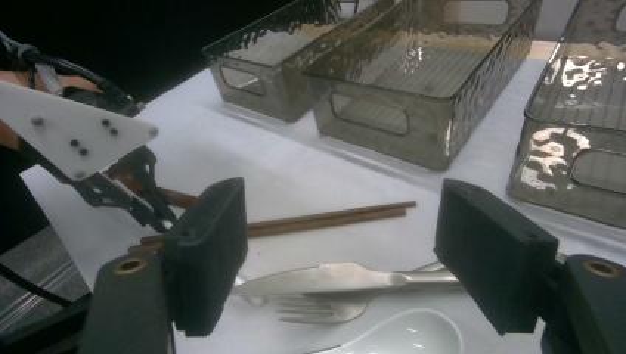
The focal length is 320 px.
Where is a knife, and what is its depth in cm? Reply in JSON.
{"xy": [332, 276], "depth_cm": 21.9}
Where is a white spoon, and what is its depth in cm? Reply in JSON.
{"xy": [420, 332], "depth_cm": 18.4}
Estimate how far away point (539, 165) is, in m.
0.219
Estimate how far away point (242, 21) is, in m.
1.027
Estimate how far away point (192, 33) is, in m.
0.946
